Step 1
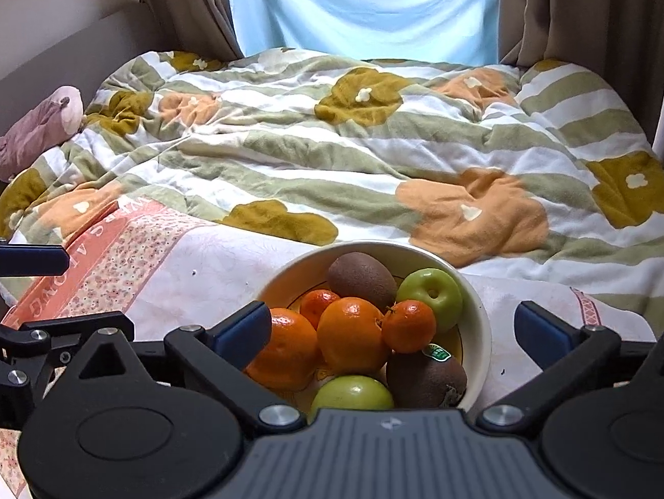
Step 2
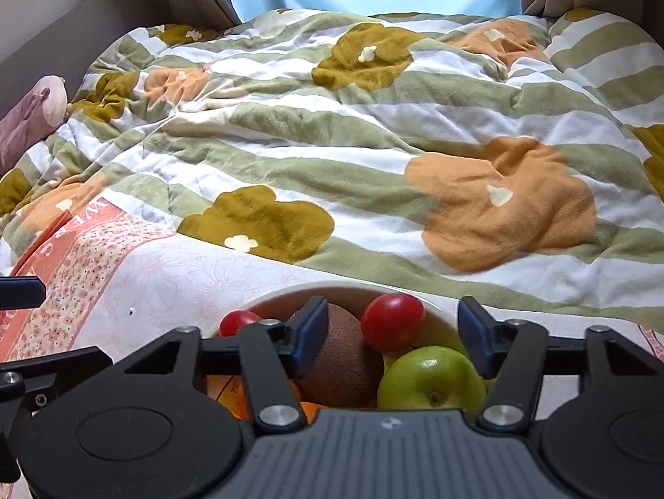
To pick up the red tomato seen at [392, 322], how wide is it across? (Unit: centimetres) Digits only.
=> 3.1
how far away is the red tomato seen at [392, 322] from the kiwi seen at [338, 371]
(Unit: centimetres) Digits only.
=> 3.8
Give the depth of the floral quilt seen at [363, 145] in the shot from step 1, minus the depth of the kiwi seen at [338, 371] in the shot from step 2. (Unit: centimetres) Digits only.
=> 67.2
